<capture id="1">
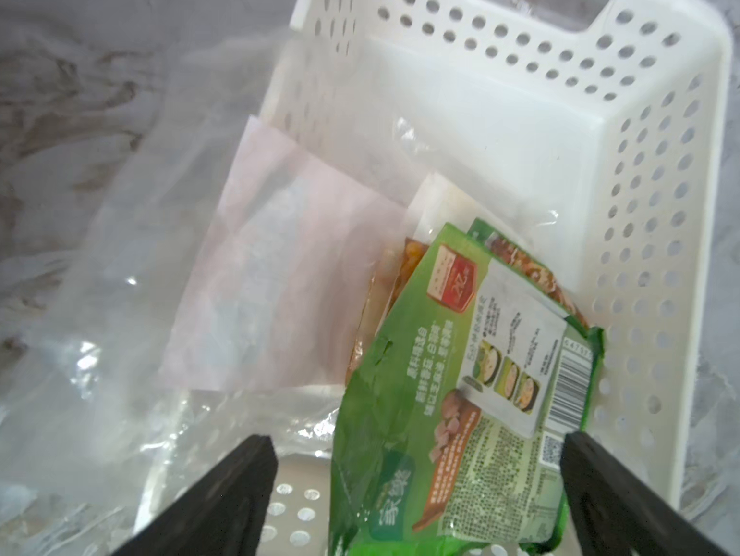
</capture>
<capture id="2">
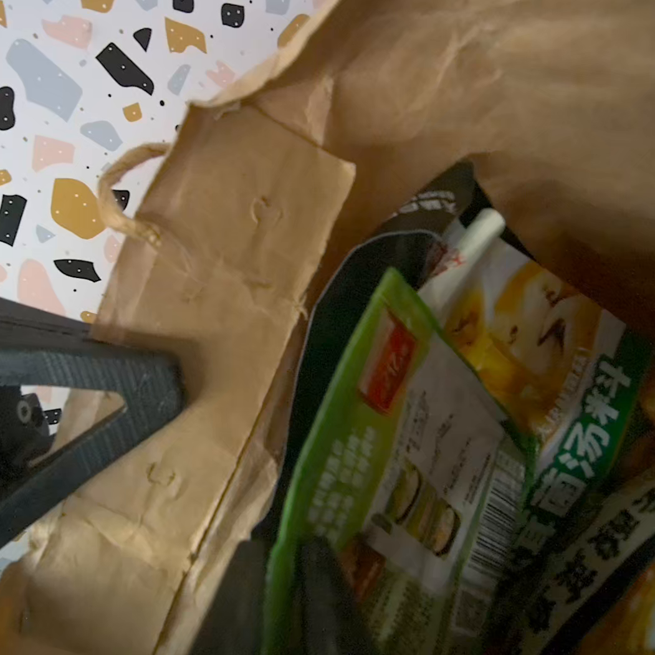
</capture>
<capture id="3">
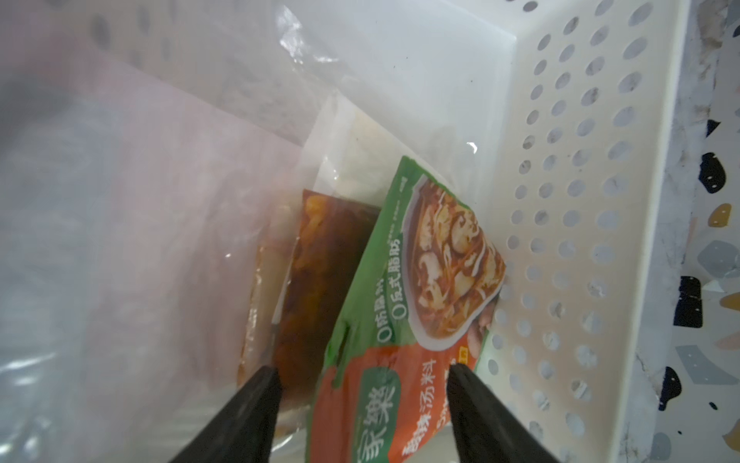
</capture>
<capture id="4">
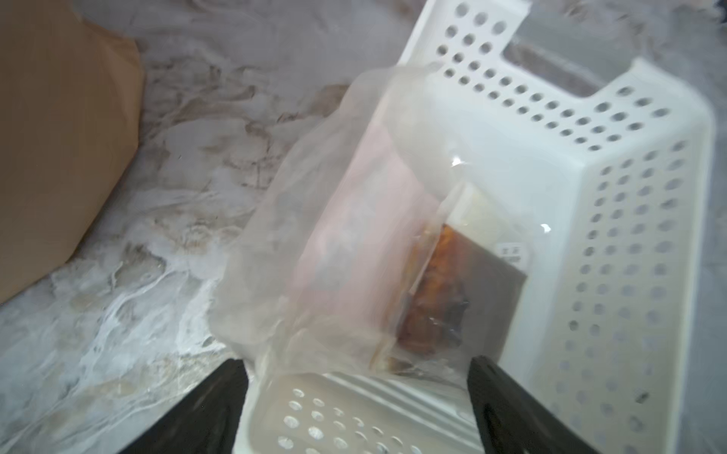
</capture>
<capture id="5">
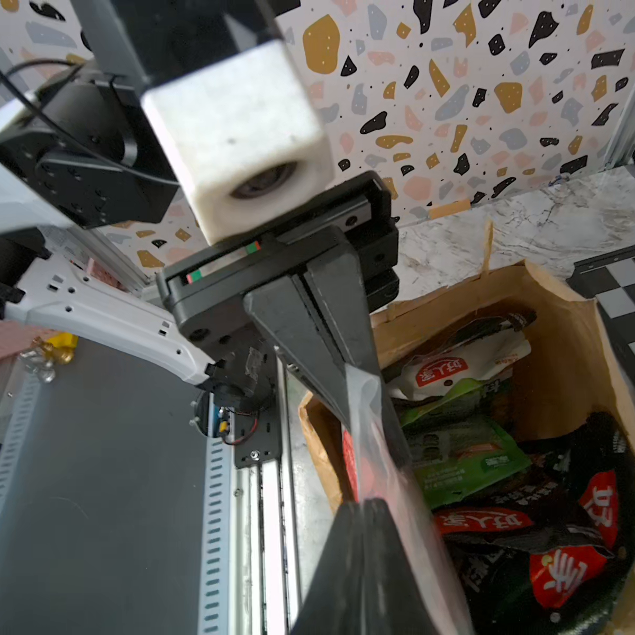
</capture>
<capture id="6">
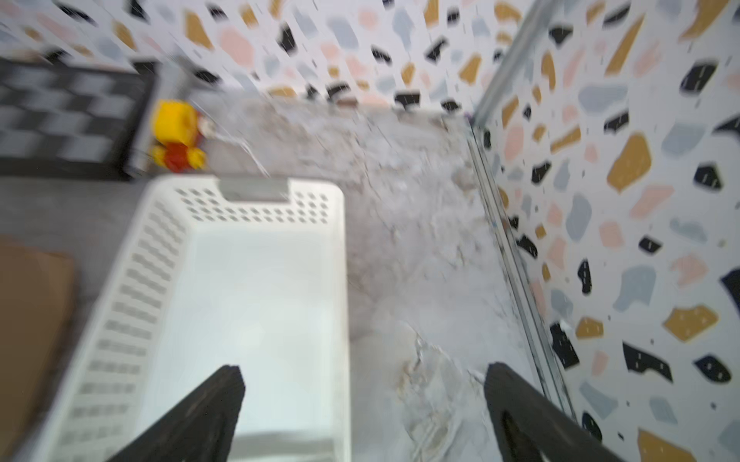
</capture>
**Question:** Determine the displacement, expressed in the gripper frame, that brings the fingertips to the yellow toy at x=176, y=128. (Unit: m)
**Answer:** Travel 0.257 meters left, 0.046 meters up and 0.305 meters forward.

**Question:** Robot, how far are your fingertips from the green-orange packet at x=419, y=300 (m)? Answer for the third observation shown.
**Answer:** I'd put it at 0.036 meters.

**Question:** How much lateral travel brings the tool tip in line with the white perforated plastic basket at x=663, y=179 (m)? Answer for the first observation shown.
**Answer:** 0.138 meters right or so.

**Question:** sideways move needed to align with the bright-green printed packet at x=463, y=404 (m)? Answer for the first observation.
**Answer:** Close to 0.019 meters right.

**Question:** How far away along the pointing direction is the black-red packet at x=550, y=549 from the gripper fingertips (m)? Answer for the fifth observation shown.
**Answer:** 0.083 meters forward.

